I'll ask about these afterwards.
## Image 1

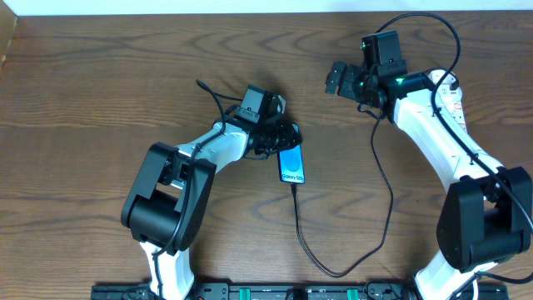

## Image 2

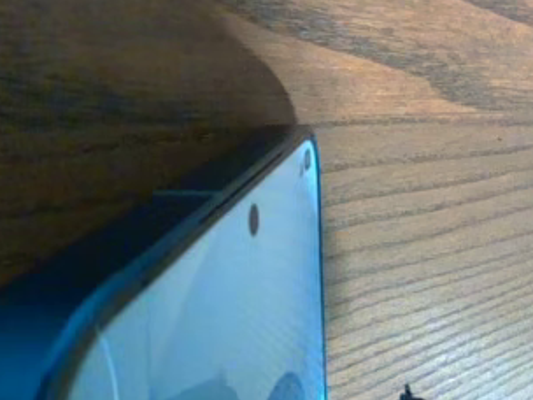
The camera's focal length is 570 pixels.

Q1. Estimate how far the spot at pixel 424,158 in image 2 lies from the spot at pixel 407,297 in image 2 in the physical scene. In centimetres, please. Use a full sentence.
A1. Taking depth into account, the spot at pixel 407,297 in image 2 and the spot at pixel 424,158 in image 2 are 3.1cm apart.

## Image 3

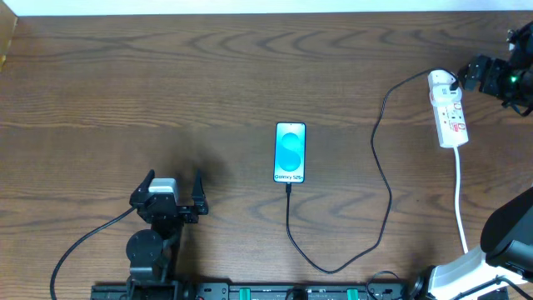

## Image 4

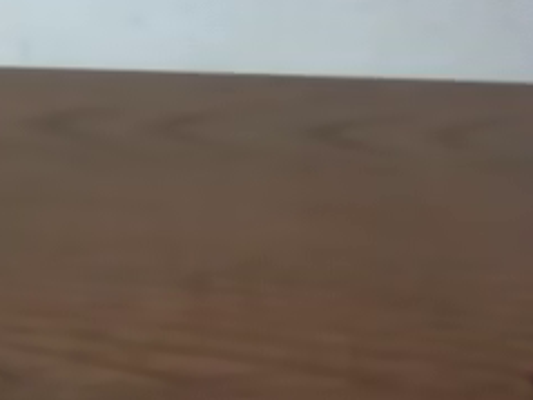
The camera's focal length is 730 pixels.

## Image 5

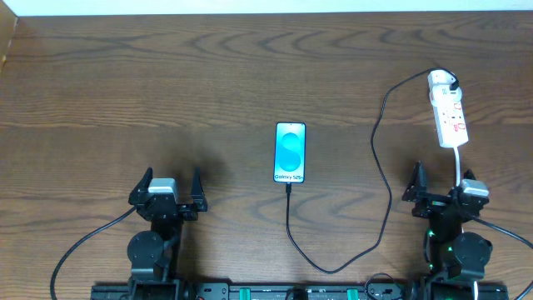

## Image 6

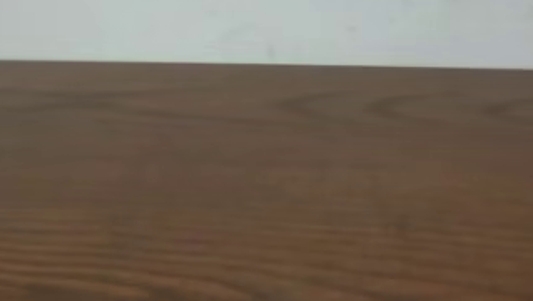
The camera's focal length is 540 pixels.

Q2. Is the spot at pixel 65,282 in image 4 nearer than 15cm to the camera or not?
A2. no

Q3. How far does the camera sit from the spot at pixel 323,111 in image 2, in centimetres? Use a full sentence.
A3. Measured from the camera, the spot at pixel 323,111 in image 2 is 10.1cm away.

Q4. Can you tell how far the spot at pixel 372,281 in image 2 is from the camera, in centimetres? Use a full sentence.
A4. The photo places the spot at pixel 372,281 in image 2 at a depth of 11.7cm.

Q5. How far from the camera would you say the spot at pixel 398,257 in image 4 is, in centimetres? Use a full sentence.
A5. Relative to the camera, the spot at pixel 398,257 in image 4 sits at a depth of 43.3cm.

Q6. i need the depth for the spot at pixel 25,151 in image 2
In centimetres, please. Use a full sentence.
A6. From where the picture was taken, the spot at pixel 25,151 in image 2 is about 7.5cm away.

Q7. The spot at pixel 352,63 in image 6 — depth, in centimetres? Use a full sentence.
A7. Looking through the camera, the spot at pixel 352,63 in image 6 is about 61.2cm away.

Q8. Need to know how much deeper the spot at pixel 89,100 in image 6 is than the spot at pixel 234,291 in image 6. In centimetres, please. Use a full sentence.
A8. Relative to the spot at pixel 234,291 in image 6, the spot at pixel 89,100 in image 6 is further back by 22.8cm.

